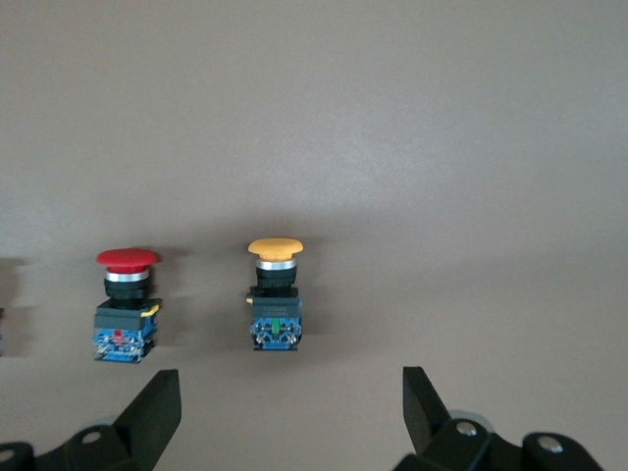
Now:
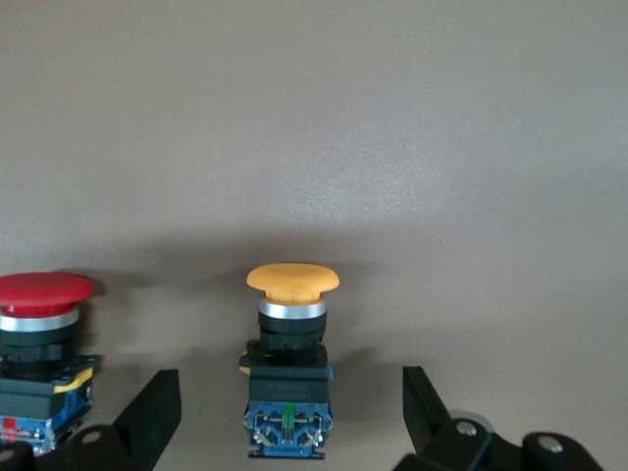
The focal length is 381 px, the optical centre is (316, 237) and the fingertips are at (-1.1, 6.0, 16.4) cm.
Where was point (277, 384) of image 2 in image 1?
[268, 307]
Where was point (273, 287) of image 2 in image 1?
[263, 252]
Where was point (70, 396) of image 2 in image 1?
[147, 320]
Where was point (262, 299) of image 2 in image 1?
[258, 259]
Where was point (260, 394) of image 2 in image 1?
[259, 314]
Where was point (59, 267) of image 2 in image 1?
[132, 245]
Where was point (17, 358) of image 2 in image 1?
[119, 297]
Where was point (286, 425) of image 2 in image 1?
[274, 331]
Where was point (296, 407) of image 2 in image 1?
[280, 320]
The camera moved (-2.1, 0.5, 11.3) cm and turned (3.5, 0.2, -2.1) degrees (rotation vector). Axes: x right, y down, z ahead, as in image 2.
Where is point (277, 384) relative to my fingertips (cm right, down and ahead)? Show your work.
Match in image 1: (268, 307)
Lens distortion: small
With the camera's turn undone = (268, 307) rotated by (-3.5, -0.2, 2.1) degrees = (263, 330)
Parallax in y = 330 − 384 = -54 px
Pixels from centre = 330 − 237 = 93 px
Depth = (focal length × move down − pixels from centre × move ahead) ÷ parallax = (381 × 0.5 − 93 × 11.3) ÷ (-54) = (190.5 − 1050.9) ÷ (-54) = -860.4 ÷ (-54) = 15.9 cm
Right of the camera = (x − centre x) × depth ÷ focal length = (277 − 316) × 15.9 ÷ 381 = -1.6 cm
Down from the camera = (y − centre y) × depth ÷ focal length = (384 − 237) × 15.9 ÷ 381 = 6.1 cm
From the fingertips = (right, down, depth) − fingertips = (-1.6, 6.1, 15.9) − (-1.1, 6.0, 16.4) = (-0.5, 0.1, -0.5) cm
Between the fingers? yes
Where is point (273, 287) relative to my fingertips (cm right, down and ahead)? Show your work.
Match in image 1: (263, 252)
Lens distortion: small
With the camera's turn undone = (263, 252) rotated by (-3.5, -0.2, 2.1) degrees = (260, 273)
Parallax in y = 273 − 287 = -14 px
Pixels from centre = 273 − 237 = 36 px
Depth = (focal length × move down − pixels from centre × move ahead) ÷ parallax = (381 × 0.5 − 36 × 11.3) ÷ (-14) = (190.5 − 406.8) ÷ (-14) = -216.3 ÷ (-14) = 15.5 cm
Right of the camera = (x − centre x) × depth ÷ focal length = (273 − 316) × 15.5 ÷ 381 = -1.7 cm
Down from the camera = (y − centre y) × depth ÷ focal length = (287 − 237) × 15.5 ÷ 381 = 2.0 cm
From the fingertips = (right, down, depth) − fingertips = (-1.7, 2.0, 15.5) − (-1.1, 6.0, 16.4) = (-0.6, -4.0, -0.9) cm
Between the fingers? no
